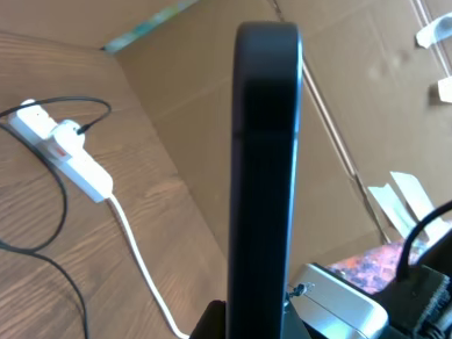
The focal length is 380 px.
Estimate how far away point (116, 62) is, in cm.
103.0
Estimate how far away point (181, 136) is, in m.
1.068
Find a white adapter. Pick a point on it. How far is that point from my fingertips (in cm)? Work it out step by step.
Where the fingertips would meet: at (230, 318), depth ≈ 9.5 cm
White adapter: at (51, 136), depth ≈ 58.9 cm
Forward = object depth - fingertip depth = 58.9 - 9.5 = 49.4 cm
Right of the fingertips ≈ -28.5 cm
Down from the fingertips ≈ -11.0 cm
Straight-line distance = sqrt(forward^2 + right^2 + down^2) = sqrt(49.4^2 + (-28.5)^2 + (-11.0)^2) = 58.1 cm
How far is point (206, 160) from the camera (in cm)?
107.4
